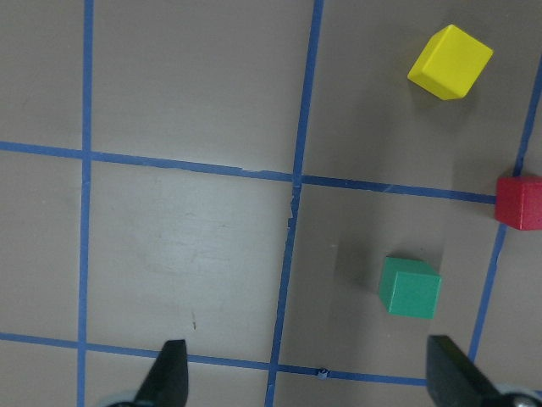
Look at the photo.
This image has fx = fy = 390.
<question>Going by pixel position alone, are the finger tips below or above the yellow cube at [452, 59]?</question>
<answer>The finger tips appear below the yellow cube at [452, 59] in the photo.</answer>
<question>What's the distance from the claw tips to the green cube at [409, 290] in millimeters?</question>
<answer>I'd put it at 286 millimeters.</answer>
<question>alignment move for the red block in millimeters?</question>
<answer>Jog 235 millimeters to the right and 27 millimeters up.</answer>
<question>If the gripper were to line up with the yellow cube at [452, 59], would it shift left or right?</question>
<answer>Right, that's it.</answer>
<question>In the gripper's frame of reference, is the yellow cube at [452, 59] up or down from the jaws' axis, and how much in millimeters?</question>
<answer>Go 168 millimeters up.</answer>
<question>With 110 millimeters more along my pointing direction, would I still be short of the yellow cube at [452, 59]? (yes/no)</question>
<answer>yes</answer>
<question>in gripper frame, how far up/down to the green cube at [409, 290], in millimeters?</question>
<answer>For the arm to point straight at the green cube at [409, 290], its up/down shift in the gripper frame is 60 millimeters down.</answer>
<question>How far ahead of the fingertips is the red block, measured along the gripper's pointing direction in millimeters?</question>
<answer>Roughly 245 millimeters.</answer>
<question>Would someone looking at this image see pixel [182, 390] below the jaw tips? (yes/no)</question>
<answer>Yes.</answer>
